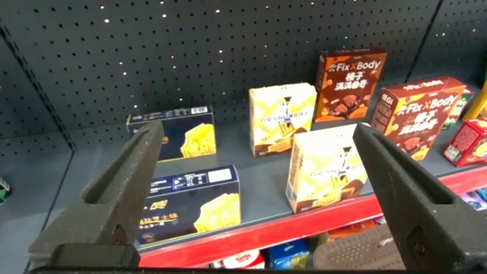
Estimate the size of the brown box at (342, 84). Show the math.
Real span ≈ 14.8 cm
Edge pixels: (316, 84), (376, 84)
Span in the image = 376 - 316 = 60 px
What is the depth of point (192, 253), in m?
0.412
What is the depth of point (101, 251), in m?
0.061
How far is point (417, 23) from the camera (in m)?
0.623
